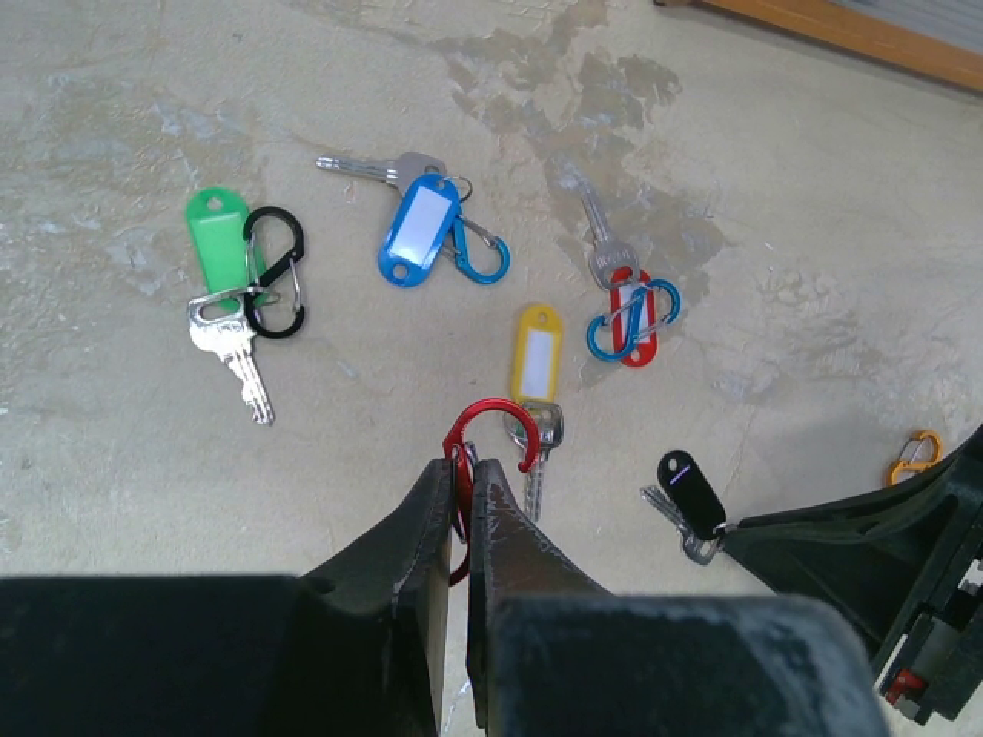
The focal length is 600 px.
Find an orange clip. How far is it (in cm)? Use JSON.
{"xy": [902, 461], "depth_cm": 34.2}
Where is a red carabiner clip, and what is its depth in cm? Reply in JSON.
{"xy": [455, 452], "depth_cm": 14.9}
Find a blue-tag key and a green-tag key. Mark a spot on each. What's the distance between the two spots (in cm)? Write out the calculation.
Blue-tag key: pixel (432, 203), depth: about 24.5 cm
Green-tag key: pixel (217, 214), depth: about 22.4 cm
Difference in the image plane: about 8.0 cm
Depth difference = 24.5 - 22.4 = 2.1 cm
Straight-line distance = sqrt(difference in the image plane^2 + depth difference^2) = sqrt(8.0^2 + 2.1^2) = 8.3 cm
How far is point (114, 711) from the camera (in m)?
0.028
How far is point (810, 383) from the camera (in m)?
0.328
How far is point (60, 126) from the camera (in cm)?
21.1
